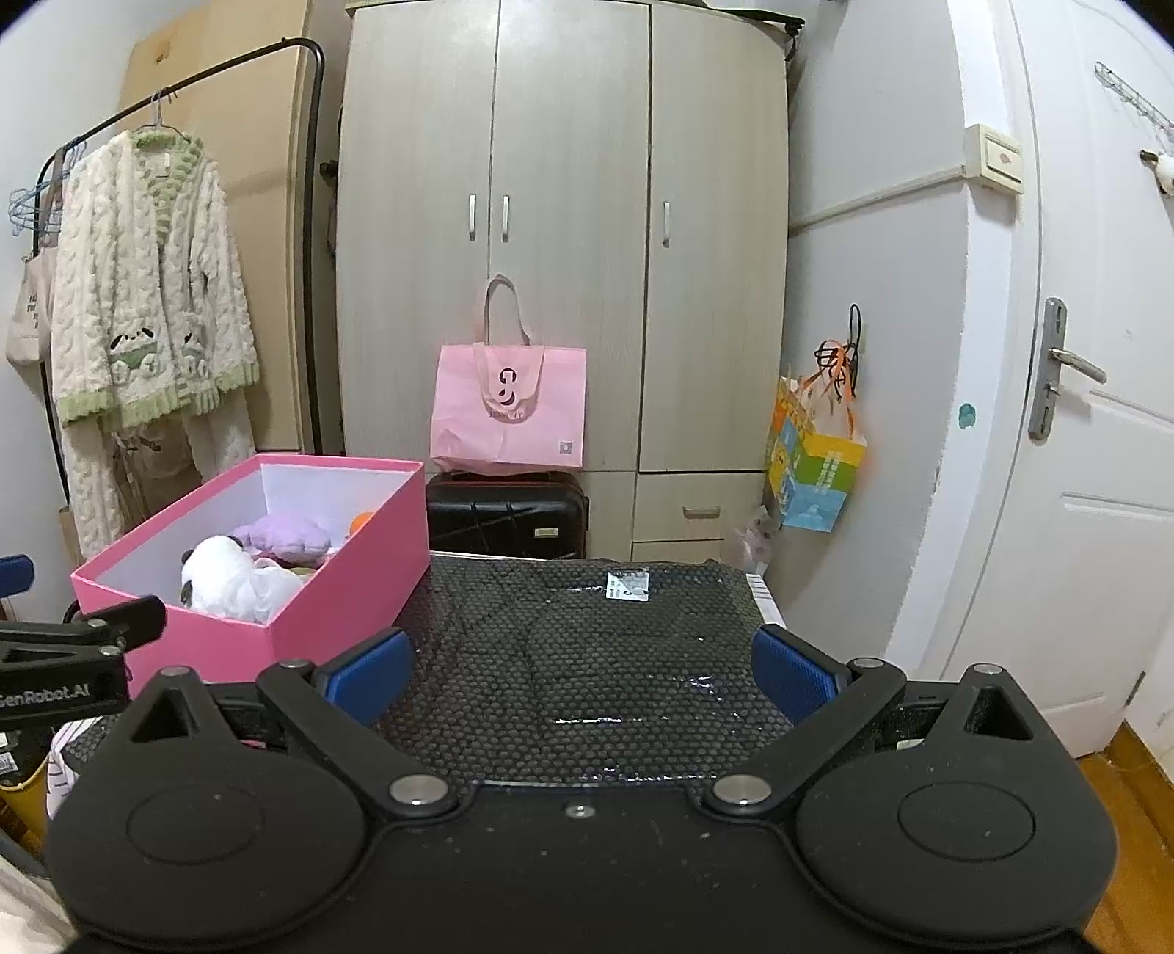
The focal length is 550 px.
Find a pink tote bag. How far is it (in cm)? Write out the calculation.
Location: (507, 409)
Edge pixels: (437, 371), (585, 379)
Size in the image = sqrt((585 - 437)**2 + (379 - 371)**2) = 148 px
True size ~ 31.3 cm
Depth = focal length * true size / size in the image = 550 * 31.3 / 148 = 116.3 cm
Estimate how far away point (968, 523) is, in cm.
69.2
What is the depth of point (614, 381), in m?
1.233
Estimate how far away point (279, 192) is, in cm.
105.3
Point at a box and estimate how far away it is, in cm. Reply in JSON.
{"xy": [365, 584], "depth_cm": 38.6}
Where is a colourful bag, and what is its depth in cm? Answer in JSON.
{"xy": [817, 445], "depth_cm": 88.1}
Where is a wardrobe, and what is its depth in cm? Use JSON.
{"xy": [588, 150], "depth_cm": 102.2}
